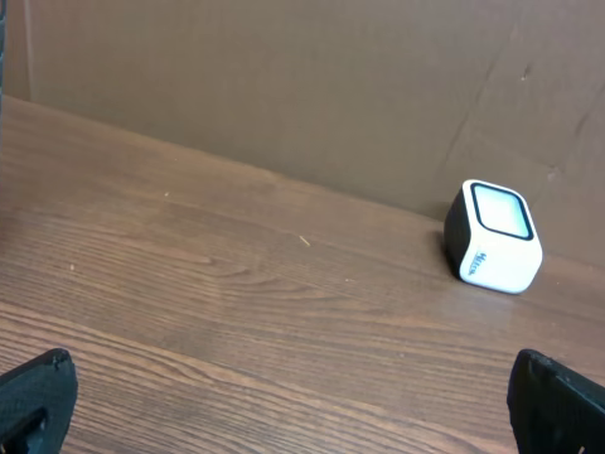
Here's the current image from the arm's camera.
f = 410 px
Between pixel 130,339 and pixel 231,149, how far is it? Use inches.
That's roughly 15.6 in.
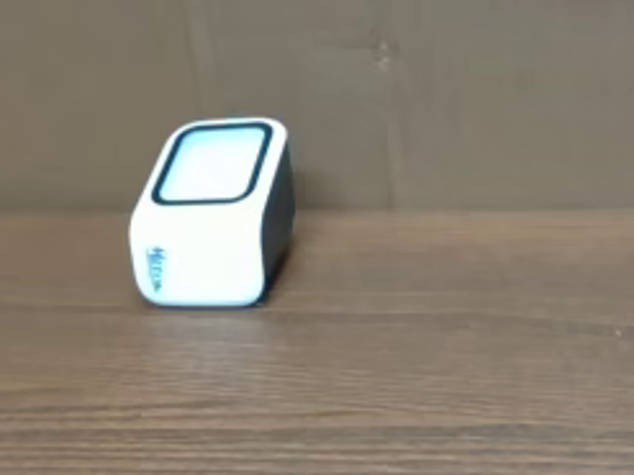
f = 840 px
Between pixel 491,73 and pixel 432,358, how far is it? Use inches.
That's roughly 9.3 in.
